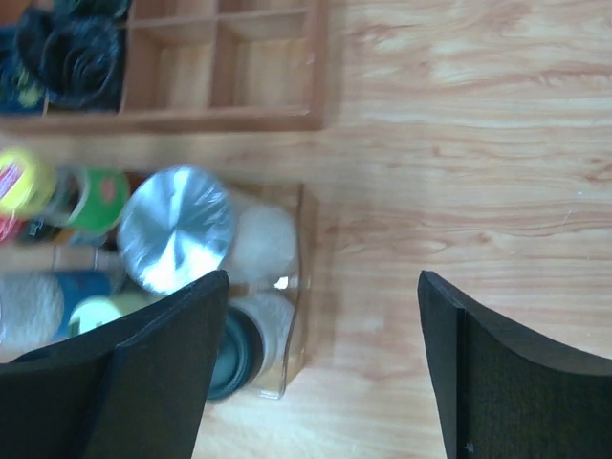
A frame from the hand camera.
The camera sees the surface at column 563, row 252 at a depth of thirty-one centimetres.
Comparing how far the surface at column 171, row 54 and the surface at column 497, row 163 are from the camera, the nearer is the surface at column 497, row 163.
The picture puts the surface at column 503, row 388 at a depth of seven centimetres.
